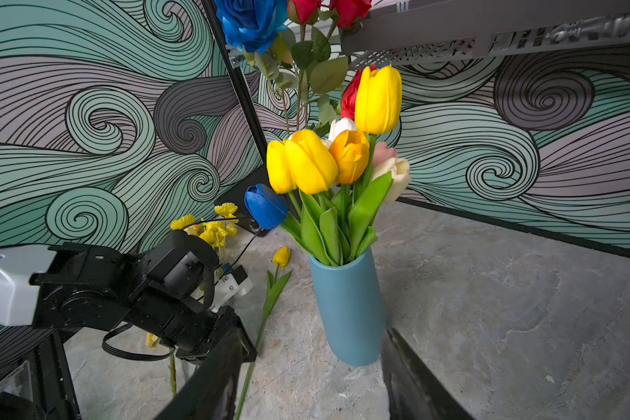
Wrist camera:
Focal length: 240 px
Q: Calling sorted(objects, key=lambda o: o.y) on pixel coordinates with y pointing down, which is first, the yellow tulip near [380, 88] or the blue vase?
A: the yellow tulip
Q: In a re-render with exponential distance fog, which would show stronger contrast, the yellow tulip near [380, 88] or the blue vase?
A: the yellow tulip
